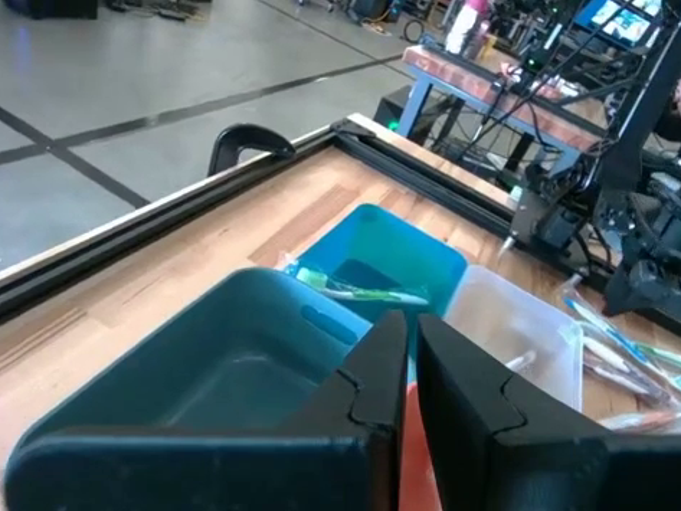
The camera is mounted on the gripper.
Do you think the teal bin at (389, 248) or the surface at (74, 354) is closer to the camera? the surface at (74, 354)
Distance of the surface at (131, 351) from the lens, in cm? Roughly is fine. Its depth is about 26 cm.
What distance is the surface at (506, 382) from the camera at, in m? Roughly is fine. Roughly 0.07 m from the viewpoint.
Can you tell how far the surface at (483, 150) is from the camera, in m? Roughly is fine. About 2.91 m.
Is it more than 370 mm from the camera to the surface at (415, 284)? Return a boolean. True
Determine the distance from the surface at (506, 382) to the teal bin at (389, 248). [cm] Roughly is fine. I get 44 cm.
